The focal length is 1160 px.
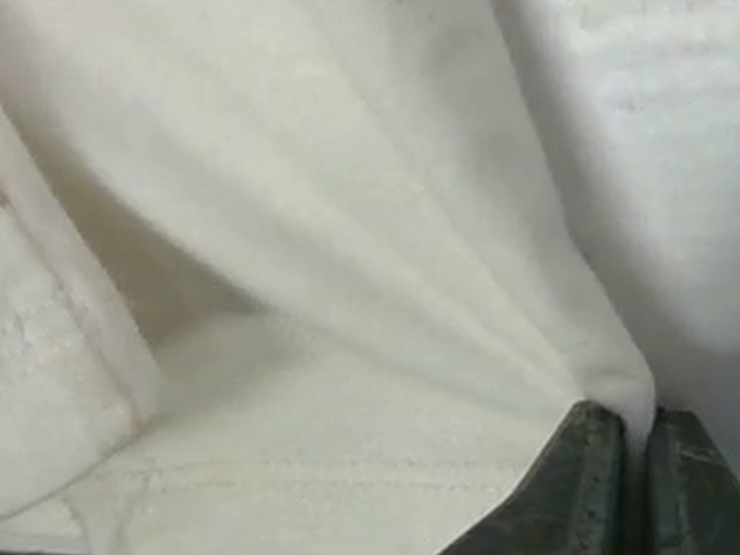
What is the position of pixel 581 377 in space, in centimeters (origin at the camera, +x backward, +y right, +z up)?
(-14.4, 2.6, -1.3)

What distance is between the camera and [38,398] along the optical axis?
0.20 meters

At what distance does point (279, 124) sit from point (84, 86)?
0.03 meters

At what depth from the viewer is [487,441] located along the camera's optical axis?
160 mm

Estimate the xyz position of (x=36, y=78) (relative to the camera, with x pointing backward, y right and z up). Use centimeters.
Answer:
(-17.2, -4.3, 2.7)

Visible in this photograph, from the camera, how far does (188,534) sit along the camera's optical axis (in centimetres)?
19.9

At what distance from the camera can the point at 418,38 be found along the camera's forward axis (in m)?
0.13

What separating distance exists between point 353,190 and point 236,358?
1.62 inches

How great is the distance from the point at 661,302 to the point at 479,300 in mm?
24

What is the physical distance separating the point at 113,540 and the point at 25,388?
30 millimetres

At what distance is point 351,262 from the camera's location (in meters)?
0.15

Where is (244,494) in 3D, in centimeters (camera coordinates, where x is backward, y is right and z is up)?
(-19.0, -1.8, -3.4)

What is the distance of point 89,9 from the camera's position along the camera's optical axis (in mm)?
160

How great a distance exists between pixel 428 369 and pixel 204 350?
4.0 cm

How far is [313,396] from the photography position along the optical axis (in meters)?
0.17

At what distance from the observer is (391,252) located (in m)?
0.15

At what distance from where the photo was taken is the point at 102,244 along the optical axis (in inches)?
7.22
